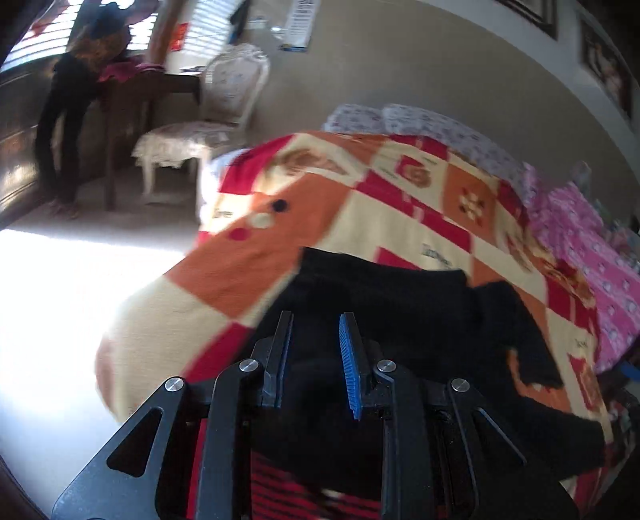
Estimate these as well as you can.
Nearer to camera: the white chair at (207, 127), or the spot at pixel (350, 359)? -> The spot at pixel (350, 359), by the look of it.
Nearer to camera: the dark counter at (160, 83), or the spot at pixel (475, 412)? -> The spot at pixel (475, 412), by the look of it.
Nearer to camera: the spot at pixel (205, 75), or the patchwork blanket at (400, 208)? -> The patchwork blanket at (400, 208), by the look of it.
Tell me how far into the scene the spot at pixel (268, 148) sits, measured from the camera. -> Somewhere near 0.635 m.
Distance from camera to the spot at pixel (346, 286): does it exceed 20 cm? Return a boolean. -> true
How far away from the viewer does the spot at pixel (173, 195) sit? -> The spot at pixel (173, 195) sits about 1.301 m away.
